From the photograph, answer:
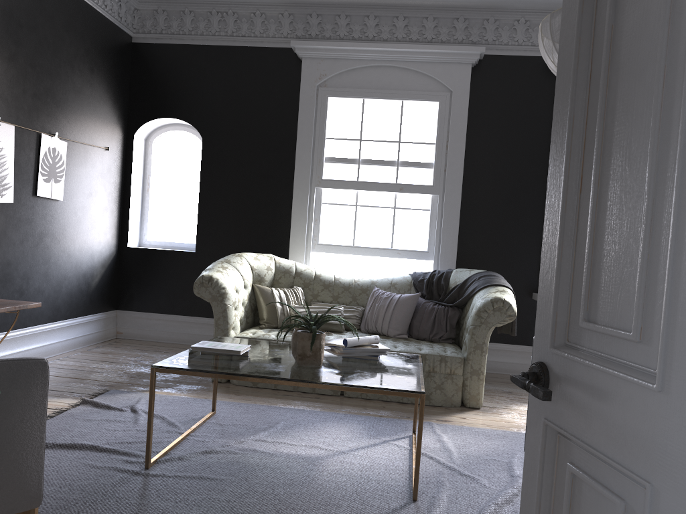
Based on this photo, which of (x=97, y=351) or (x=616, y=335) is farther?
(x=97, y=351)

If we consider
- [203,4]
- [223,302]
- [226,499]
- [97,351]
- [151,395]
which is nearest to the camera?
[226,499]

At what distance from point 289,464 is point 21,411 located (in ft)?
5.52

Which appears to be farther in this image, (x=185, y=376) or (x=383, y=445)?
(x=185, y=376)

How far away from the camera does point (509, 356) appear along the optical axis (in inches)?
256

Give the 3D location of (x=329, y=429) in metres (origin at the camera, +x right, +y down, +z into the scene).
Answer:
(-0.09, 1.10, 4.08)

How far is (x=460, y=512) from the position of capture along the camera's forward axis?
291 centimetres

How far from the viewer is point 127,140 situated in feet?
22.8

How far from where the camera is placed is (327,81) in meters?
6.57

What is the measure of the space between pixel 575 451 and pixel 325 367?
7.35 ft

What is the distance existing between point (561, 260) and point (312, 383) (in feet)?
6.32

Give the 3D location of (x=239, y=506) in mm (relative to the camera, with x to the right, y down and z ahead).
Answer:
(-489, 1124, 2808)

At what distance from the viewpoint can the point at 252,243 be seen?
682cm

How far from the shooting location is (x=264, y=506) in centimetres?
283

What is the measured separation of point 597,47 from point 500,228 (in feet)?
17.5

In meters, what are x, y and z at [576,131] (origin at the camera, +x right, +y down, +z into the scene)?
(0.52, -0.31, 1.34)

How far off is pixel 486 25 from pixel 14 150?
15.8ft

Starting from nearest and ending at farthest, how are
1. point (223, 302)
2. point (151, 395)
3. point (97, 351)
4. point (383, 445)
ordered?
point (151, 395) → point (383, 445) → point (223, 302) → point (97, 351)

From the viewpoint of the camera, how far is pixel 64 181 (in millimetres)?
5799

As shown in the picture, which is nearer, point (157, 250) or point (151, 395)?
point (151, 395)

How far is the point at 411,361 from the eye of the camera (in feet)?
12.4

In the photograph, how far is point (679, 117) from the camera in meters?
1.02

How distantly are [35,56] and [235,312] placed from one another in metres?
2.86
